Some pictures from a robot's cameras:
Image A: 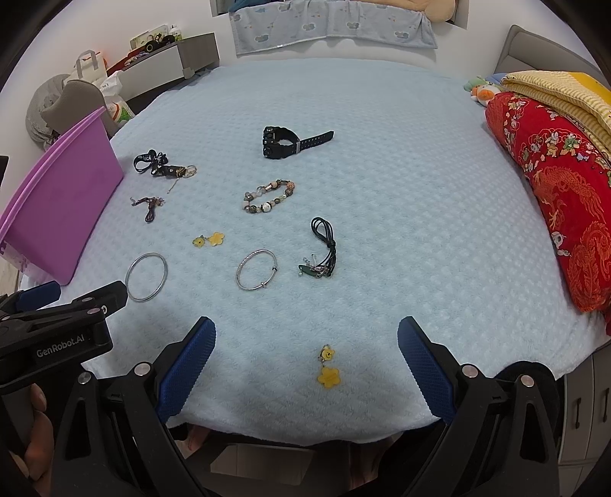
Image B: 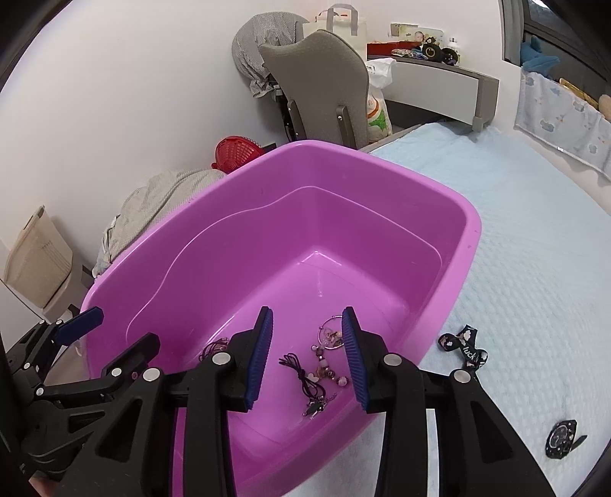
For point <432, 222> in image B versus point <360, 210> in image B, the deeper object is point <360, 210> in image B.
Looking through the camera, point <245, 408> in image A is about 19 cm away.
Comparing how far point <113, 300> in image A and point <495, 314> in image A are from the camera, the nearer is point <113, 300> in image A.
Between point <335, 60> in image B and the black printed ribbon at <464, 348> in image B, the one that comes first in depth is the black printed ribbon at <464, 348> in image B.
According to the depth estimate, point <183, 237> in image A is 29 cm from the camera.
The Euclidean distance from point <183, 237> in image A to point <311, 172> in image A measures 21 cm.
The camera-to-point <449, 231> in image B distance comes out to 19 cm.
